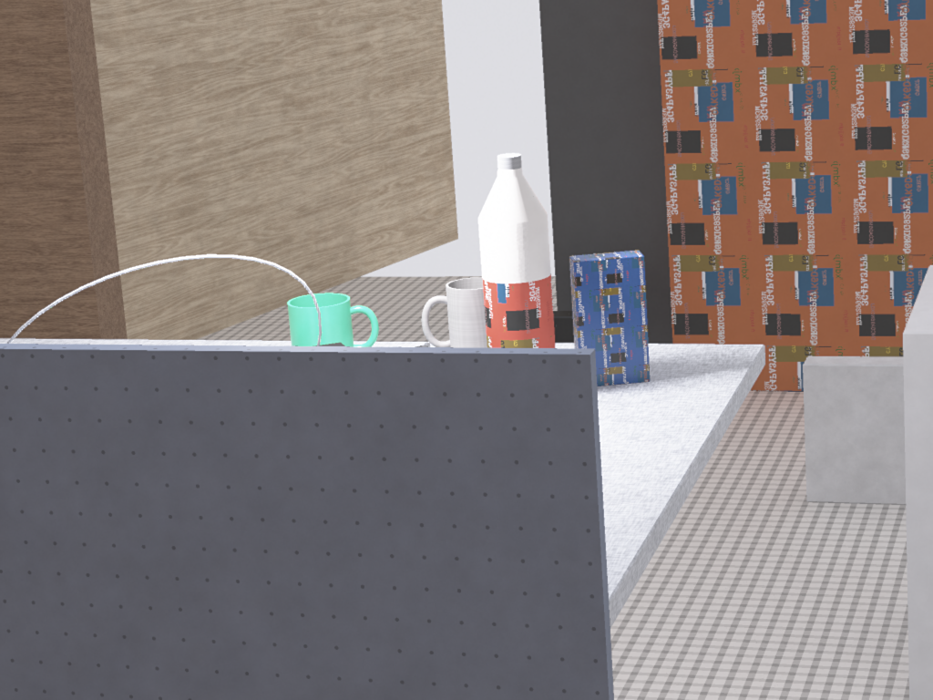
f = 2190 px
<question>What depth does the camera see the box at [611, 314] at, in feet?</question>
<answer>9.3 feet.</answer>
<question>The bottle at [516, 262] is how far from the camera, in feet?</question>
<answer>9.1 feet.</answer>
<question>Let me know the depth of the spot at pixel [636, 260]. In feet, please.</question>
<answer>9.2 feet.</answer>
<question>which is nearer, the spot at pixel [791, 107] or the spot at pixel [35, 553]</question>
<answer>The spot at pixel [35, 553].</answer>
